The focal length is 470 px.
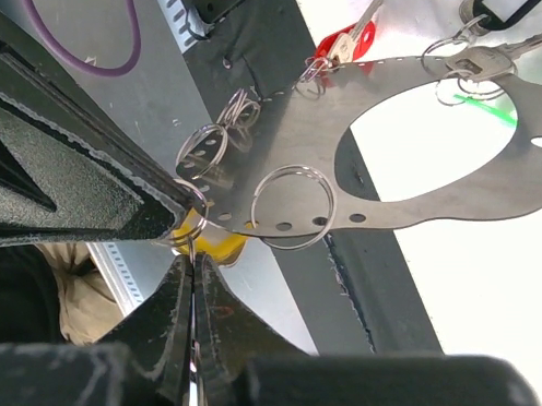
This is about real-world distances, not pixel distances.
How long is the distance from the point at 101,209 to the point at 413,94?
0.209 meters

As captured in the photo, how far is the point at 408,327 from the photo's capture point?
0.365m

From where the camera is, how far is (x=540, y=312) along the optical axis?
0.961 ft

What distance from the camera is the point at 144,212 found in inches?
5.04

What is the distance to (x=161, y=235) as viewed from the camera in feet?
0.434

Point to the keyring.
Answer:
(314,141)

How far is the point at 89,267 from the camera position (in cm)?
92.9

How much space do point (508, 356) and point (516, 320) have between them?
0.030 metres

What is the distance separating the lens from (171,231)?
132mm

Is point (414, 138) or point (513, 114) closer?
point (513, 114)

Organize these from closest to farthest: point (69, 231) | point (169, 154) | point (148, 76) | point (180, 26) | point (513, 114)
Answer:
point (69, 231) < point (513, 114) < point (180, 26) < point (148, 76) < point (169, 154)

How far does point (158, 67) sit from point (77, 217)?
0.319 m

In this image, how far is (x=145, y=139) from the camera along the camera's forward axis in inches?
18.99

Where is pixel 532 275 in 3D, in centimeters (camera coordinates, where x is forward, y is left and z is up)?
(28.6, -14.4, -4.1)

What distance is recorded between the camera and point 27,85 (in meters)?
0.111

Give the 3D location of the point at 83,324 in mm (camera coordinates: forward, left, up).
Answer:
(873, 365, -238)

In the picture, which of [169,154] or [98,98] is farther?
[98,98]
